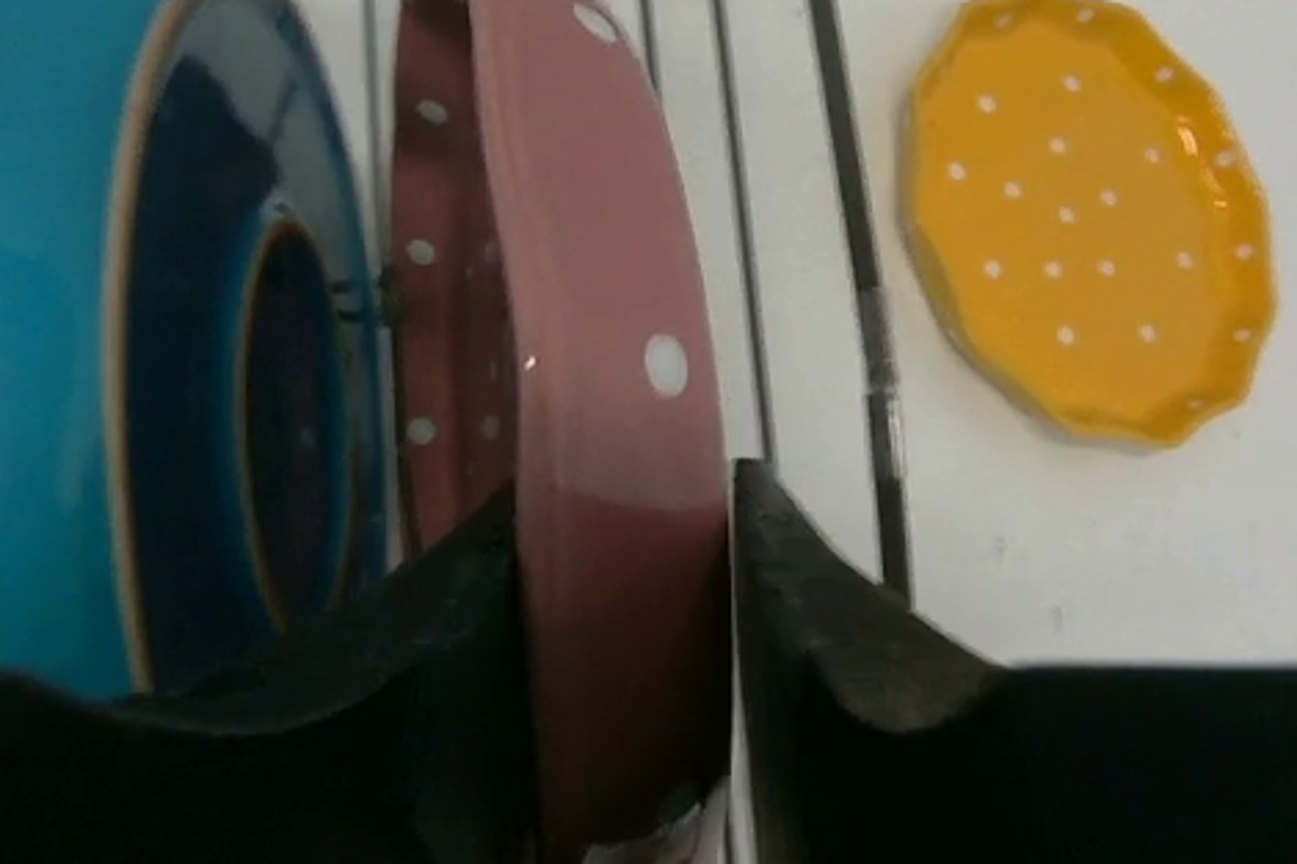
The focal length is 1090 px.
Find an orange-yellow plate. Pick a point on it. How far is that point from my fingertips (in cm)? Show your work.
Where the fingertips would meet: pixel (645, 484), depth: about 14.9 cm
Orange-yellow plate: pixel (1088, 224), depth: about 44.9 cm
Ahead = object depth - fingertip depth = 44.9 - 14.9 = 30.0 cm
Right of the fingertips: about 17.3 cm
Down from the fingertips: about -7.0 cm
Distance = sqrt(ahead^2 + right^2 + down^2) = sqrt(30.0^2 + 17.3^2 + (-7.0)^2) = 35.3 cm
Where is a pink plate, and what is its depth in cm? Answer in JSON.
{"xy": [556, 329], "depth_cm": 11.4}
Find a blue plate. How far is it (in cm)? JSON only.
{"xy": [89, 465], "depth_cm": 11.8}
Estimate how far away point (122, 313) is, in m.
0.12
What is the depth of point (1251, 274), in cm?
47.3
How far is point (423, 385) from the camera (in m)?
0.26
